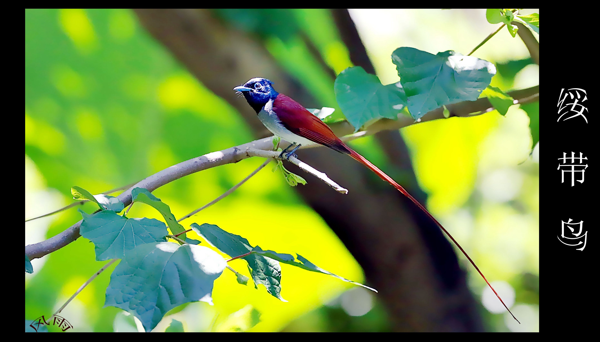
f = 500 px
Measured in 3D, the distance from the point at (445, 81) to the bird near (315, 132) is 129 mm.
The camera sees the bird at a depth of 483 mm.
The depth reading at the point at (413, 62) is 449 mm.
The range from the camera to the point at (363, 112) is 461 mm.
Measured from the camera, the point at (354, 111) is 460 mm away.
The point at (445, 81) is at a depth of 440 mm.
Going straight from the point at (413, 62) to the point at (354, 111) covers 69 mm.
